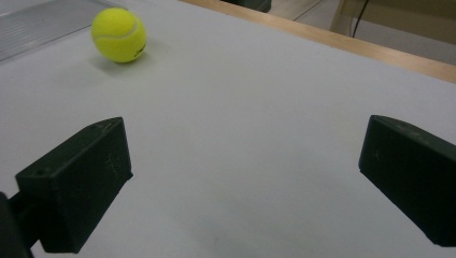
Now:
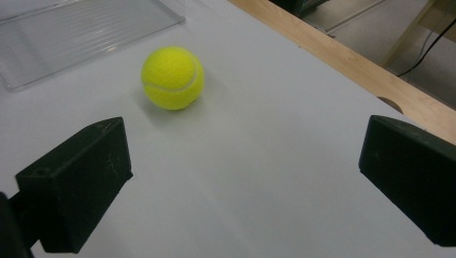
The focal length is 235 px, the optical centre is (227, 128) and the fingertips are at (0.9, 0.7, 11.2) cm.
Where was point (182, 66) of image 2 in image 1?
[123, 17]
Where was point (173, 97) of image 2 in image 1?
[121, 43]
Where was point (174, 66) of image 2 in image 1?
[117, 17]
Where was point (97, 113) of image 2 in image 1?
[58, 77]
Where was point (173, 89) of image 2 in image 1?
[119, 35]
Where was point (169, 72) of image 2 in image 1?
[113, 22]
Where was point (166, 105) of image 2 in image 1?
[116, 55]
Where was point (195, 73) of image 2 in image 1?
[135, 23]
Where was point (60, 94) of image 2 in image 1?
[21, 69]
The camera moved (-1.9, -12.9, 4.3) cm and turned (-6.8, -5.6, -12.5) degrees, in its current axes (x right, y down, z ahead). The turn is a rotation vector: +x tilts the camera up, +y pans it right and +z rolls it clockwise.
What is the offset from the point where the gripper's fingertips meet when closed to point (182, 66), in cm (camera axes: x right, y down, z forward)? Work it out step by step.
Match in image 1: (123, 17)
Lens distortion: small
Corrected for the turn = (123, 17) rotated by (6.8, 5.6, 12.5) degrees = (173, -33)
Shift in y = -33 - 66 = -99 px
Pixels from centre = -33 - 128 = -161 px
Depth = (focal length * move down - pixels from centre * move ahead) / shift = (235 * (-12.9) - (-161) * 4.3) / (-99) = (-3031.5 - (-692.3)) / (-99) = -2339.2 / (-99) = 23.6 cm
Right of the camera = (x - centre x) * depth / focal length = (182 - 227) * 23.6 / 235 = -4.5 cm
Down from the camera = (y - centre y) * depth / focal length = (66 - 128) * 23.6 / 235 = -6.2 cm
Offset = (right, down, depth) - fingertips = (-4.5, -6.2, 23.6) - (0.9, 0.7, 11.2) = (-5.4, -6.9, 12.4) cm
Is that point where the fingertips would close? no
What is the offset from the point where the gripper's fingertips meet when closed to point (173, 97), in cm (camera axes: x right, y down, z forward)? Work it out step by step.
Match in image 1: (121, 43)
Lens distortion: small
Corrected for the turn = (121, 43) rotated by (6.8, 5.6, 12.5) degrees = (166, -6)
Shift in y = -6 - 97 = -103 px
Pixels from centre = -6 - 128 = -134 px
Depth = (focal length * move down - pixels from centre * move ahead) / shift = (235 * (-12.9) - (-134) * 4.3) / (-103) = (-3031.5 - (-576.2)) / (-103) = -2455.3 / (-103) = 23.8 cm
Right of the camera = (x - centre x) * depth / focal length = (173 - 227) * 23.8 / 235 = -5.5 cm
Down from the camera = (y - centre y) * depth / focal length = (97 - 128) * 23.8 / 235 = -3.1 cm
Offset = (right, down, depth) - fingertips = (-5.5, -3.1, 23.8) - (0.9, 0.7, 11.2) = (-6.4, -3.8, 12.6) cm
Is that point where the fingertips would close? no
